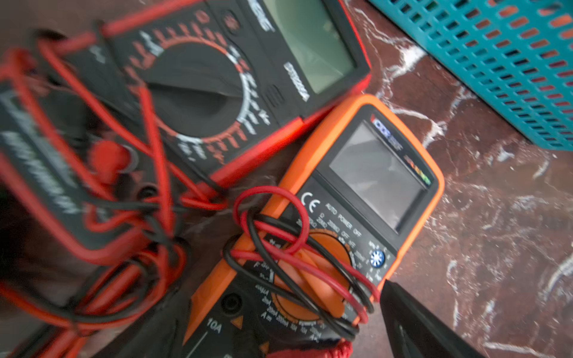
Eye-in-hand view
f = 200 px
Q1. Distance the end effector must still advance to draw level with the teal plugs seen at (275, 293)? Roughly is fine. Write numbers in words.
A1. No teal plugs visible

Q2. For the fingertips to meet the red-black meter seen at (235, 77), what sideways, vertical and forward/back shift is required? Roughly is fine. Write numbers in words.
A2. Left: three centimetres, then up: eight centimetres, then forward: five centimetres

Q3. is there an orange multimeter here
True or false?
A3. True

